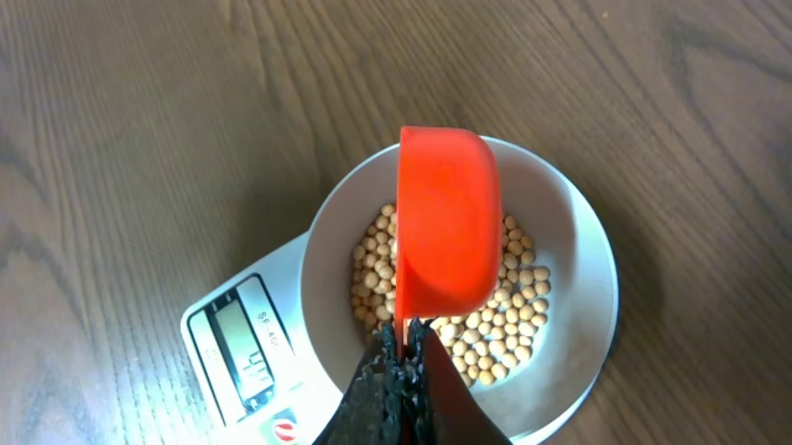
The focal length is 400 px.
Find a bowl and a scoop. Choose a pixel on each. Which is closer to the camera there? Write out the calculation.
Bowl: at (529, 399), depth ≈ 15.1 cm
Scoop: at (449, 186), depth ≈ 9.8 cm
Compare the depths: 9.8 < 15.1
Closer: scoop
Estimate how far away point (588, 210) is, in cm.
14.9
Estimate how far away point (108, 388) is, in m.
0.248
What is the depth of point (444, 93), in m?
0.269
